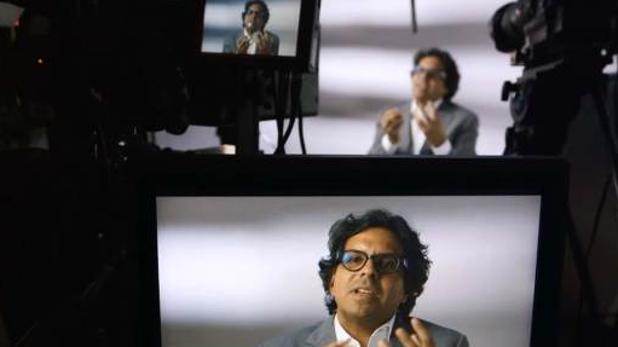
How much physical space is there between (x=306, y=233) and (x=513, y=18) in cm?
83

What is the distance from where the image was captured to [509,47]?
1057 millimetres

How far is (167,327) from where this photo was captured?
0.45m

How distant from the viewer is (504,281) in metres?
0.47

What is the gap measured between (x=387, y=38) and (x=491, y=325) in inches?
90.7

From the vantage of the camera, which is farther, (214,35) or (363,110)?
(363,110)

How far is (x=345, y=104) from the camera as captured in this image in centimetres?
267

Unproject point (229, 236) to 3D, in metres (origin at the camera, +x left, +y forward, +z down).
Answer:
(0.08, 0.45, 0.07)

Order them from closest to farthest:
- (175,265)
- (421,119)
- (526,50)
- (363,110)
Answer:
(175,265)
(526,50)
(421,119)
(363,110)

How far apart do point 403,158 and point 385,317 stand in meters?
0.18

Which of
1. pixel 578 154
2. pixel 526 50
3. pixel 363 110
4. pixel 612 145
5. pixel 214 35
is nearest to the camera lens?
pixel 214 35

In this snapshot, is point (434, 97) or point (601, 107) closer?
point (601, 107)

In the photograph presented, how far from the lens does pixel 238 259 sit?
1.48 feet

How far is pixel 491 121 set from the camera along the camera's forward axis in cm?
239

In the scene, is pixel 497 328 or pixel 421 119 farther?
pixel 421 119

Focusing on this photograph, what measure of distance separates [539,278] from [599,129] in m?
1.01

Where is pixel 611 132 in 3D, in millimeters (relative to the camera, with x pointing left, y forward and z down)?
(-565, 785, -77)

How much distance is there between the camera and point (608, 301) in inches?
52.3

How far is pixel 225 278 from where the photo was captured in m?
0.46

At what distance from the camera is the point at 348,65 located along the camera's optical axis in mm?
2636

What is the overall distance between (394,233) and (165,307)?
259 mm

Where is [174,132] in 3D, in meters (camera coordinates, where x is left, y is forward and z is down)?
(0.20, 0.65, -0.06)

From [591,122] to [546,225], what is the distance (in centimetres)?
101
